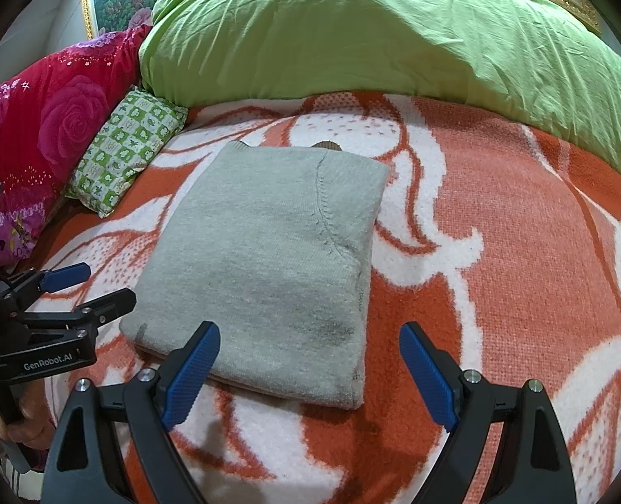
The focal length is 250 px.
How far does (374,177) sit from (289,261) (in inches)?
5.02

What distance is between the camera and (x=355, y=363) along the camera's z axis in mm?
148

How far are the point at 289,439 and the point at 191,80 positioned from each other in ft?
2.16

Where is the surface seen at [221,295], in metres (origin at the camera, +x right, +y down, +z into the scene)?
(-0.071, 0.035, 0.189)

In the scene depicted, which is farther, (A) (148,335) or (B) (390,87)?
(B) (390,87)

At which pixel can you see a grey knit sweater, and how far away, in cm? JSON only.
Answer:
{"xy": [266, 268], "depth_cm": 19.7}

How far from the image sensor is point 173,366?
78 millimetres

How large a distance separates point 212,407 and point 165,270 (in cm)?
13.1

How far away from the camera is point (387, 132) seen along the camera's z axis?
364mm

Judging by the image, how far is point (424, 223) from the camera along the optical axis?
26.9 cm

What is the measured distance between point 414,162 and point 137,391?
37.8 cm

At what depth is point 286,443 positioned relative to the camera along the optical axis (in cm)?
14.4

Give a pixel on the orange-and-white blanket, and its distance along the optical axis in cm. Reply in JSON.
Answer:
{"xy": [495, 239], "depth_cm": 22.7}

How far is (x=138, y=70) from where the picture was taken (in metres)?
0.40

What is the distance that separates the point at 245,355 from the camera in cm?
16.1

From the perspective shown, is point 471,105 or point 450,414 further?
point 471,105

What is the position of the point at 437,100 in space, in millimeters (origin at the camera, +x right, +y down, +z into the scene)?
(210, -250, 319)

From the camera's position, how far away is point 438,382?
0.239 feet
